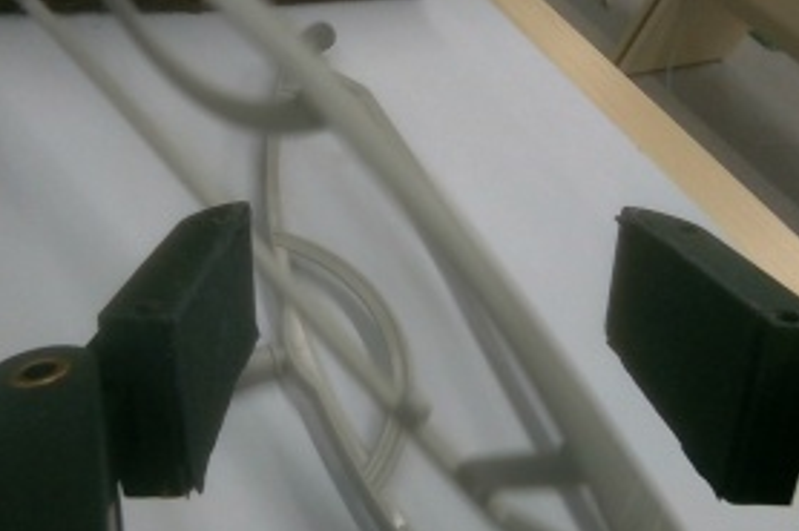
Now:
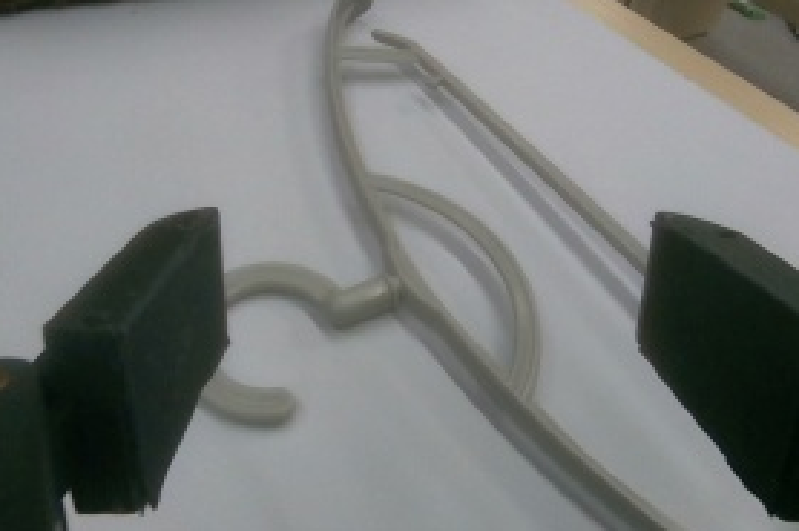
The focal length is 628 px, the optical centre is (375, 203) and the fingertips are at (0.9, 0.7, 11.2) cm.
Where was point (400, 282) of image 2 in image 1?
[284, 353]
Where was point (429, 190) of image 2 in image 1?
[335, 255]
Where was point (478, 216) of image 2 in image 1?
[377, 287]
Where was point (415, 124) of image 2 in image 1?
[344, 181]
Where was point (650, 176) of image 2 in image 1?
[570, 255]
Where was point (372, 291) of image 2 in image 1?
[262, 356]
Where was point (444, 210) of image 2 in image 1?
[345, 277]
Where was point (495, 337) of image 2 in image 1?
[367, 415]
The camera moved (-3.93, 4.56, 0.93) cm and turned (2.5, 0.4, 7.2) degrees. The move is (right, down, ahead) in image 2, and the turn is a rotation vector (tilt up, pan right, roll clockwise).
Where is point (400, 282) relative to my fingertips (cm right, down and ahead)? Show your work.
Match in image 1: (284, 353)
Lens distortion: small
With the camera's turn undone = (284, 353) rotated by (-2.5, -0.4, -7.2) degrees = (300, 393)
Parallax in y = 393 - 282 = 111 px
Pixels from centre = 393 - 203 = 190 px
Depth = (focal length * move down - pixels from centre * move ahead) / parallax = (628 * 4.56 - 190 * 0.93) / 111 = (2863.68 - 176.7) / 111 = 2686.98 / 111 = 24.2 cm
Right of the camera = (x - centre x) * depth / focal length = (400 - 375) * 24.2 / 628 = 1.0 cm
Down from the camera = (y - centre y) * depth / focal length = (282 - 203) * 24.2 / 628 = 3.0 cm
Offset = (right, down, depth) - fingertips = (1.0, 3.0, 24.2) - (0.9, 0.7, 11.2) = (0.1, 2.3, 13.0) cm
Between the fingers? no
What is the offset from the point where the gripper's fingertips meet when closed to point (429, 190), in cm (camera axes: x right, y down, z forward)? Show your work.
Match in image 1: (335, 255)
Lens distortion: small
With the camera's turn undone = (335, 255) rotated by (-2.5, -0.4, -7.2) degrees = (339, 288)
Parallax in y = 288 - 190 = 98 px
Pixels from centre = 288 - 203 = 85 px
Depth = (focal length * move down - pixels from centre * move ahead) / parallax = (628 * 4.56 - 85 * 0.93) / 98 = (2863.68 - 79.05) / 98 = 2784.63 / 98 = 28.4 cm
Right of the camera = (x - centre x) * depth / focal length = (429 - 375) * 28.4 / 628 = 2.4 cm
Down from the camera = (y - centre y) * depth / focal length = (190 - 203) * 28.4 / 628 = -0.6 cm
Offset = (right, down, depth) - fingertips = (2.4, -0.6, 28.4) - (0.9, 0.7, 11.2) = (1.5, -1.3, 17.2) cm
Between the fingers? no
